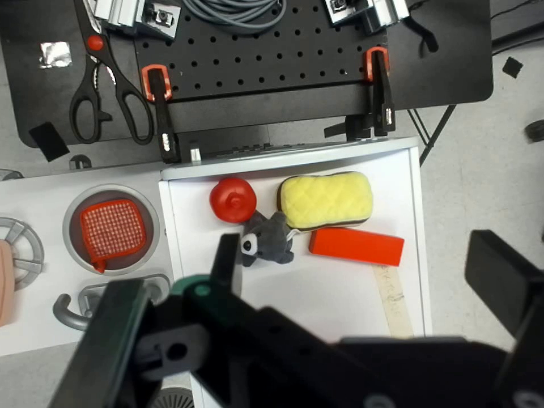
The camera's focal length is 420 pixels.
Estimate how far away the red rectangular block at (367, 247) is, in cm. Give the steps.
Actual size ≈ 9.3 cm
Opposite edges: (310, 238), (402, 253)
Size in pixels = sqrt((402 - 310)^2 + (253 - 238)^2) = 93 px
Depth = focal length * actual size / size in pixels = 420 * 9.3 / 93 = 42.0 cm
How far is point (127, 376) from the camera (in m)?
0.086
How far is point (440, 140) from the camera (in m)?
1.338
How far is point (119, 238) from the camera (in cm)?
76.3
